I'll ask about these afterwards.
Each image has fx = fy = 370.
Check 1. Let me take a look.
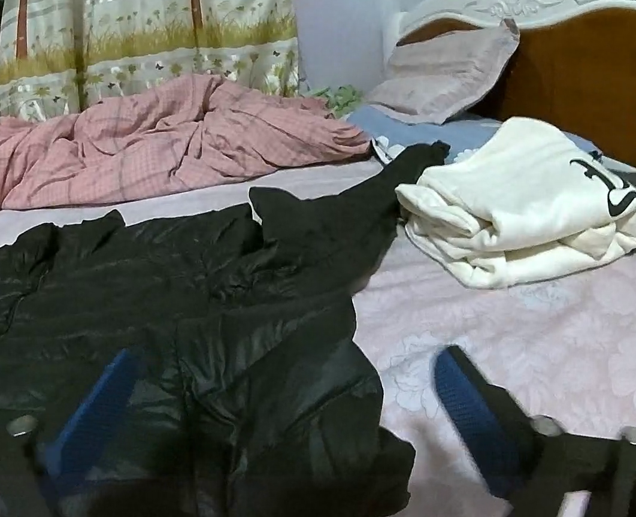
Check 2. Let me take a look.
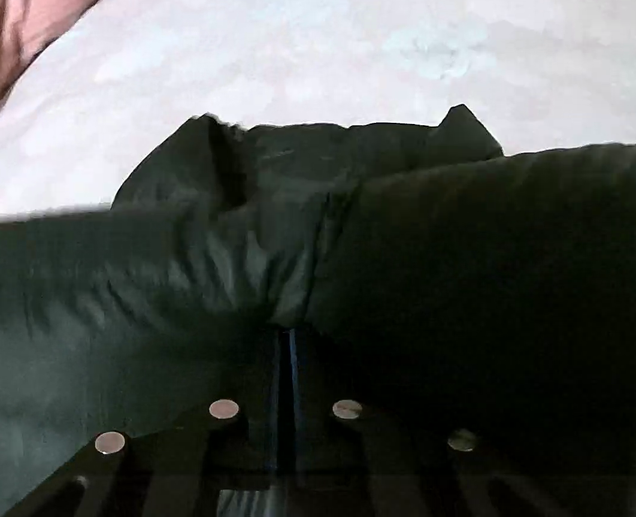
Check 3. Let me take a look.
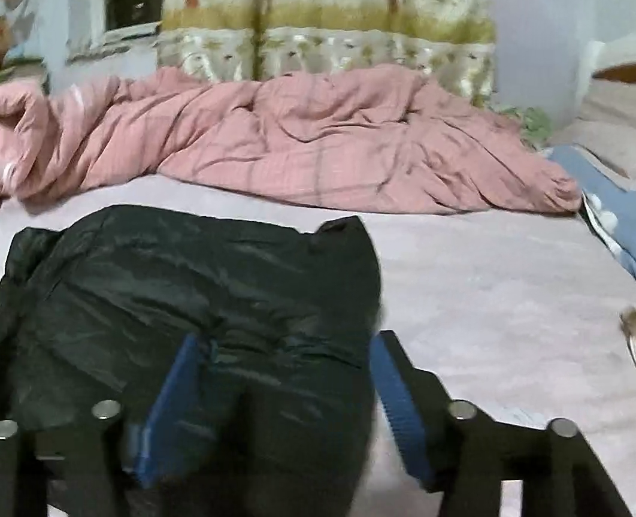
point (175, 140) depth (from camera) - 678 mm
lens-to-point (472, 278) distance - 422 mm
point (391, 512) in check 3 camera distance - 181 mm
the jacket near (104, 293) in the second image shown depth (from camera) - 102 mm
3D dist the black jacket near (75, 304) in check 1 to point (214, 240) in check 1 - 154 mm
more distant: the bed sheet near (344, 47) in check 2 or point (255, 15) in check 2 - point (255, 15) in check 2
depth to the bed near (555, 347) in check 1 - 232 mm
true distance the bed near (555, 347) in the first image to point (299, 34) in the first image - 1444 mm
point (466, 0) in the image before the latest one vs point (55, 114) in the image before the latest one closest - point (466, 0) in the image before the latest one
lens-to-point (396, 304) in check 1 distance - 314 mm
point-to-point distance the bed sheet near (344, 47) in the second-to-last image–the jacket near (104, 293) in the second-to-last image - 198 mm
